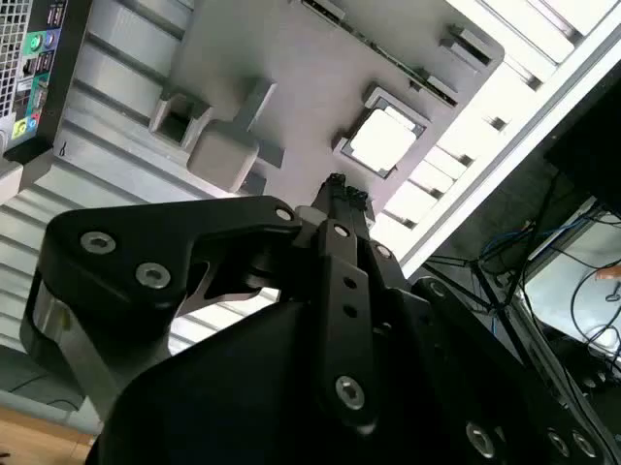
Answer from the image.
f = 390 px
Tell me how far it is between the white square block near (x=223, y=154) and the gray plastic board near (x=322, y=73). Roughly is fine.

150 millimeters

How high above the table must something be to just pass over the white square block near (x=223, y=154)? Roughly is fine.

148 millimeters

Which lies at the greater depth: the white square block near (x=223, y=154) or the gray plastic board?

the gray plastic board

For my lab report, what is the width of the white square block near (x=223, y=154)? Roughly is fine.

29 millimeters

